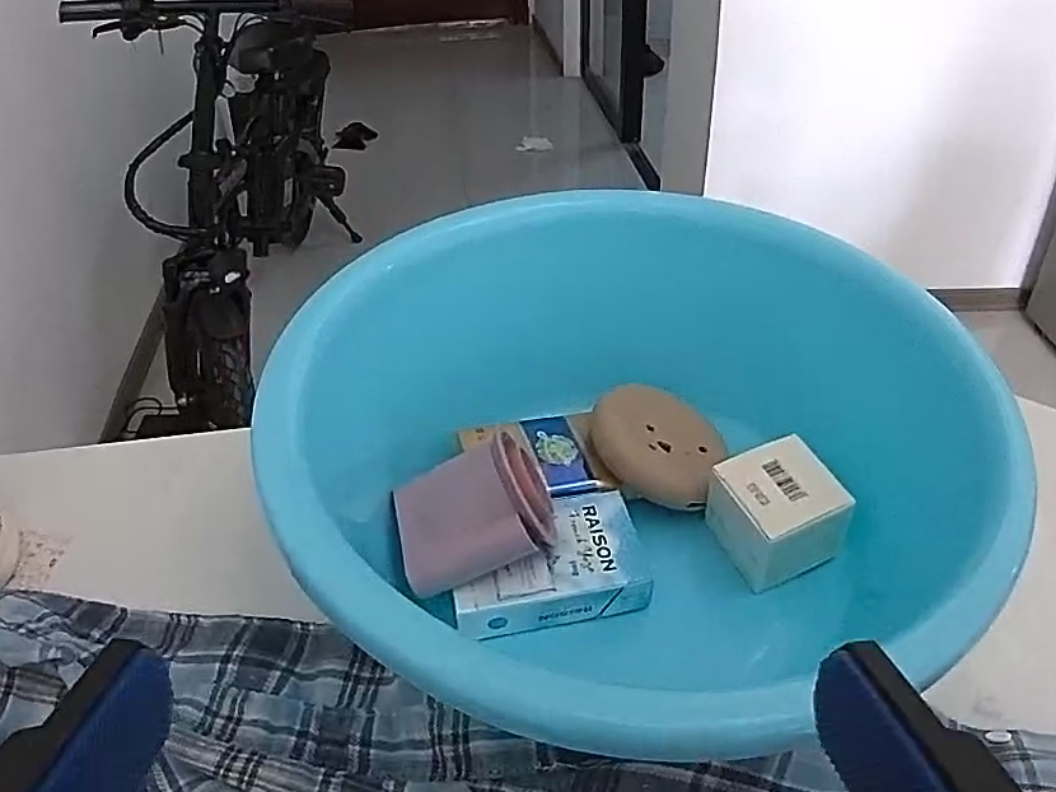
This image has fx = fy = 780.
In this photo, the way the tan round case @ <655, 445> must go, left or right, to reach the blue basin @ <369, 324> is left.
In this shot, the vertical image direction of the pink cup with respect to the blue basin @ <369, 324> is down.
Answer: to be horizontally centred in the photo, the pale box @ <783, 508> moves left.
If the RAISON box @ <573, 578> were picked up and set down at the blue basin @ <369, 324>, it would have traveled across the image to the left.
Moving the pink cup over to the tan round case @ <655, 445> requires a horizontal shift in the frame to the right.
Sliding the blue basin @ <369, 324> over to the tan round case @ <655, 445> would move it in the image in this vertical direction: down.
